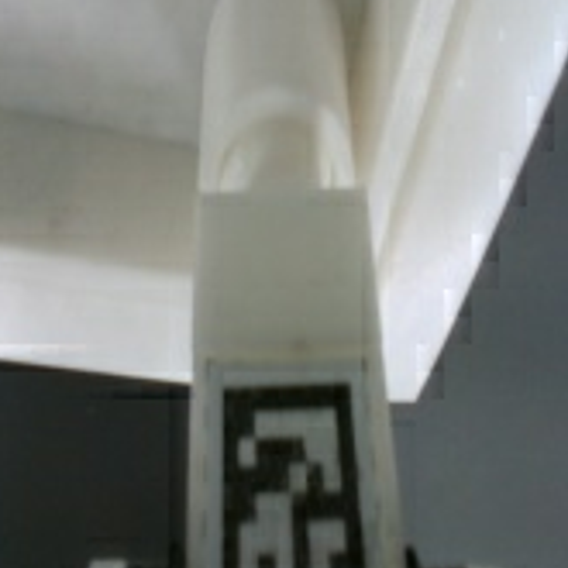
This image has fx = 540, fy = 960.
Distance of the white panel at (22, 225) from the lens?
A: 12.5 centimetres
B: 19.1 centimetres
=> A
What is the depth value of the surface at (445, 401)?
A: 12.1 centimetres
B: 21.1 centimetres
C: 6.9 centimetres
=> B
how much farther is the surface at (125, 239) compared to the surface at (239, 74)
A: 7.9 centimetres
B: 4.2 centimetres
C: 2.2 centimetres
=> C
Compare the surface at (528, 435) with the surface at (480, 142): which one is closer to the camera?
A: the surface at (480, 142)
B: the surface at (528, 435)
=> A
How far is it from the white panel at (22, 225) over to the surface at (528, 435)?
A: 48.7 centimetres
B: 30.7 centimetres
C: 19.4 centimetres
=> C
